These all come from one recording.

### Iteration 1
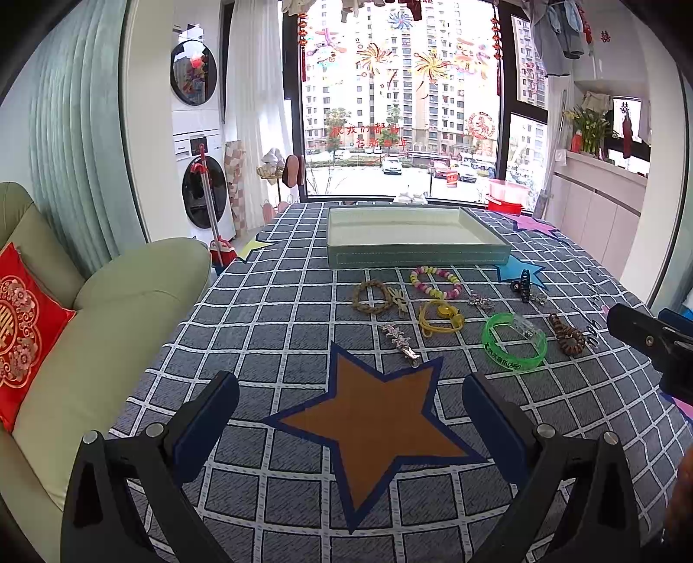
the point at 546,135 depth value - 1.512 m.
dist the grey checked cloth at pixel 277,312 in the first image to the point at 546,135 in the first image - 2.581 m.

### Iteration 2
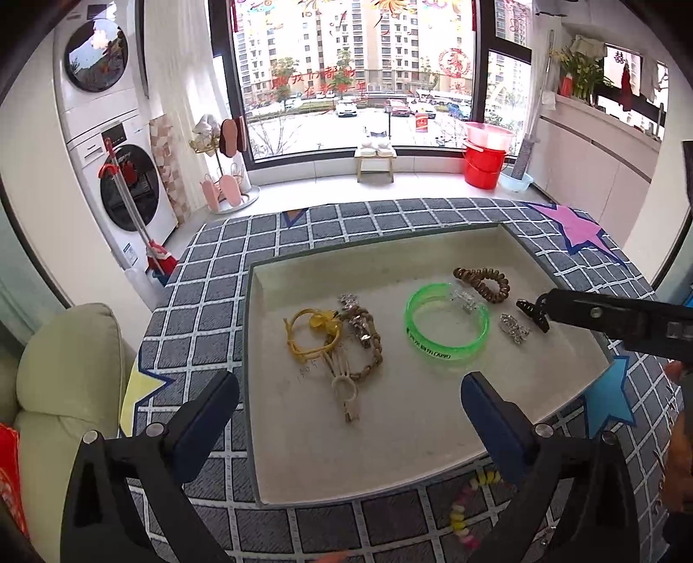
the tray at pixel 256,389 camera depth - 0.173 m.
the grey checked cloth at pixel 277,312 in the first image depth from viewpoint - 0.291 m.
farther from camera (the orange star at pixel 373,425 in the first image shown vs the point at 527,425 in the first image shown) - The orange star at pixel 373,425 in the first image shown.
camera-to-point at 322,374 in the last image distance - 0.197 m.
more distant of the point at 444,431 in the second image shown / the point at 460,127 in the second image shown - The point at 460,127 in the second image shown.
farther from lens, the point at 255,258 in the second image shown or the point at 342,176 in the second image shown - The point at 342,176 in the second image shown.
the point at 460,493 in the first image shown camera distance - 0.126 m.
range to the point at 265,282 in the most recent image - 0.254 m.
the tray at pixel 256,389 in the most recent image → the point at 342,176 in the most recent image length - 1.864 m.
